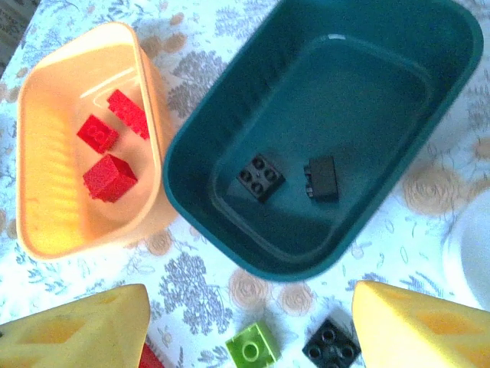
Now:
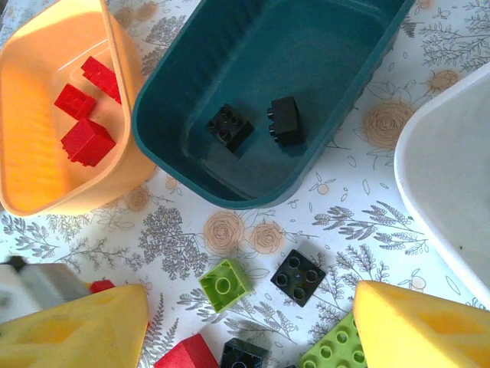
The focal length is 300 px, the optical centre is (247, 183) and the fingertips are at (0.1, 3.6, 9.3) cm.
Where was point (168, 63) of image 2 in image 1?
[205, 109]
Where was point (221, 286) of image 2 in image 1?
[248, 352]
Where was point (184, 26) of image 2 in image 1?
[222, 70]
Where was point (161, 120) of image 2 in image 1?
[191, 167]
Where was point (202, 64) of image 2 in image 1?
[235, 110]
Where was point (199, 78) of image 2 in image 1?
[231, 123]
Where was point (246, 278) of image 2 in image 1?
[274, 343]
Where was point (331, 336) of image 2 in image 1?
out of view
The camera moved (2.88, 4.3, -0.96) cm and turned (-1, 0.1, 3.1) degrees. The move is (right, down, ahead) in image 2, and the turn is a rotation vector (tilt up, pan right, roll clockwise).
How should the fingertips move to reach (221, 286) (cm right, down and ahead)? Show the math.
In image 1: (248, 352)
Lens distortion: small
Corrected for the turn = (248, 352) rotated by (1, -0.1, -3.1) degrees = (256, 345)
Disparity in y = 345 - 286 = 59 px
Pixels from centre = 345 - 183 = 162 px
Depth = (focal length * move down - pixels from centre * move ahead) / disparity = (300 * 4.3 - 162 * (-0.96)) / 59 = (1290 - (-155.52)) / 59 = 1445.52 / 59 = 24.5 cm
Right of the camera = (x - centre x) * depth / focal length = (221 - 247) * 24.5 / 300 = -2.1 cm
Down from the camera = (y - centre y) * depth / focal length = (286 - 183) * 24.5 / 300 = 8.4 cm
Offset = (right, down, depth) - fingertips = (-2.1, 8.4, 24.5) - (0.1, 3.6, 9.3) = (-2.2, 4.8, 15.2) cm
Would closing now pinch that exact spot? no
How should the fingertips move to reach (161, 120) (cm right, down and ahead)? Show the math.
In image 1: (191, 167)
Lens distortion: small
Corrected for the turn = (191, 167) rotated by (1, -0.1, -3.1) degrees = (189, 165)
Disparity in y = 165 - 120 = 45 px
Pixels from centre = 165 - 183 = -18 px
Depth = (focal length * move down - pixels from centre * move ahead) / disparity = (300 * 4.3 - (-18) * (-0.96)) / 45 = (1290 - 17.28) / 45 = 1272.72 / 45 = 28.3 cm
Right of the camera = (x - centre x) * depth / focal length = (161 - 247) * 28.3 / 300 = -8.1 cm
Down from the camera = (y - centre y) * depth / focal length = (120 - 183) * 28.3 / 300 = -5.9 cm
Offset = (right, down, depth) - fingertips = (-8.1, -5.9, 28.3) - (0.1, 3.6, 9.3) = (-8.2, -9.5, 19.0) cm
Would closing now pinch that exact spot? no
